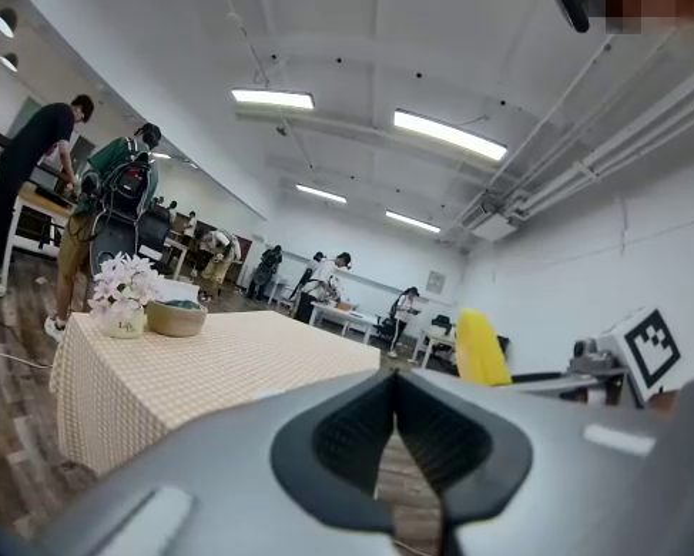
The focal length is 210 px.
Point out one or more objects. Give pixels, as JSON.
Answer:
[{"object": "bowl", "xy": [177, 317]}, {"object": "corn cob", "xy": [482, 347]}]

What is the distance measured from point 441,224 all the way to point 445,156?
87.42 inches

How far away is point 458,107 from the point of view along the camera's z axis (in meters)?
1.979

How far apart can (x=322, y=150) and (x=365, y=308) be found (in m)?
3.849

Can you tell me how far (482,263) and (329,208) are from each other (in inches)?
164.74

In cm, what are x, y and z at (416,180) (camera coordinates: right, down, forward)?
(128.9, -186.9, 367.4)

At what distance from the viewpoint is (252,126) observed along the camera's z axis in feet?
12.638

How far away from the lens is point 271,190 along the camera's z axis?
18.633ft

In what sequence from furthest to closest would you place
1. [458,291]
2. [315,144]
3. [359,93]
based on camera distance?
1. [458,291]
2. [315,144]
3. [359,93]

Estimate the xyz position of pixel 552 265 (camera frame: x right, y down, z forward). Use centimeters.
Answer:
(258.8, -10.8, 198.0)

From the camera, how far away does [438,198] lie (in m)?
3.941

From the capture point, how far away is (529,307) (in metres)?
2.279

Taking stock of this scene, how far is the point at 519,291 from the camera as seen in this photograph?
2.616 metres

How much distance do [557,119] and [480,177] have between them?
58.20 inches

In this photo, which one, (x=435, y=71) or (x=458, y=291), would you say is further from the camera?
(x=458, y=291)

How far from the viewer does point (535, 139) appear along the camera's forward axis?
174.1 centimetres

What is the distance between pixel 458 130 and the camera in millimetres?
1581

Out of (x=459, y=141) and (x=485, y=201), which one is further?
(x=485, y=201)
